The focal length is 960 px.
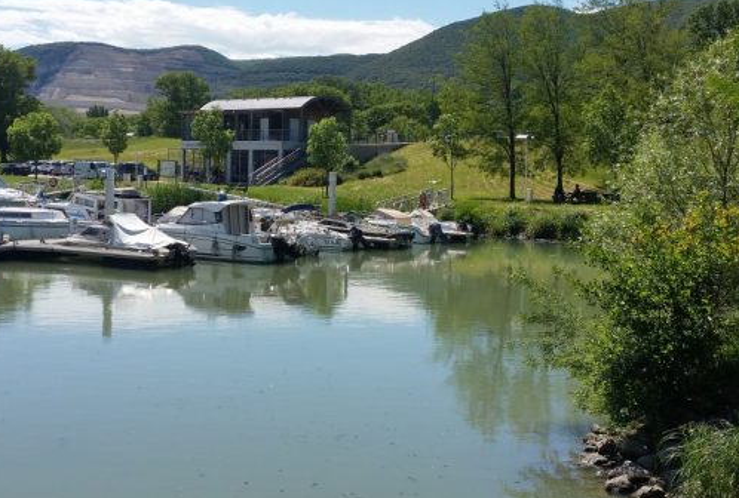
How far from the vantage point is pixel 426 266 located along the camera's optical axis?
4226cm

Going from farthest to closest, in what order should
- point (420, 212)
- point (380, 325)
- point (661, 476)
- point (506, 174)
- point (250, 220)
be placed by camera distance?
point (506, 174) > point (420, 212) > point (250, 220) > point (380, 325) > point (661, 476)

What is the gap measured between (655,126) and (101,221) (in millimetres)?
30682

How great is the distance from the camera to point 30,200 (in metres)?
53.5

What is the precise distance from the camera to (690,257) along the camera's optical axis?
14669 millimetres

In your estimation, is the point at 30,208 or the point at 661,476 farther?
the point at 30,208

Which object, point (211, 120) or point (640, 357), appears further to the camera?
point (211, 120)

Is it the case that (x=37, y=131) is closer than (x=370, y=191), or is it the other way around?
(x=370, y=191)

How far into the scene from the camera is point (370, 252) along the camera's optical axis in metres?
47.6

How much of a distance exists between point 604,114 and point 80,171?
3937 centimetres

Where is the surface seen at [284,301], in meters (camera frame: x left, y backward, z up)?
(2.90, -32.59, -1.78)

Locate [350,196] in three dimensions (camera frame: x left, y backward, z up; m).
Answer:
(1.19, -61.01, 3.37)

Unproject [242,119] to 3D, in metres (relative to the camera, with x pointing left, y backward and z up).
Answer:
(9.85, -74.05, 10.09)

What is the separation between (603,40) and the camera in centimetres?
6135

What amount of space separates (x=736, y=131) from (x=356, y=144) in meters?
58.2

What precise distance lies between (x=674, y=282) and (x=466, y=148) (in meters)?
48.1

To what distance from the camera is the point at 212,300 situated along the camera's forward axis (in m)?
32.5

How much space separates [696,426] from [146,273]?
93.9 feet

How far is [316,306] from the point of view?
3165cm

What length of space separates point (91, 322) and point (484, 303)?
12.7 meters

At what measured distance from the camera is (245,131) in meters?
73.2

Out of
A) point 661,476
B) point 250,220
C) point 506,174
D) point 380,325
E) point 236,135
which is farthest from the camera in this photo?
point 236,135

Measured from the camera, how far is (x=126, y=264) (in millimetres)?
39391
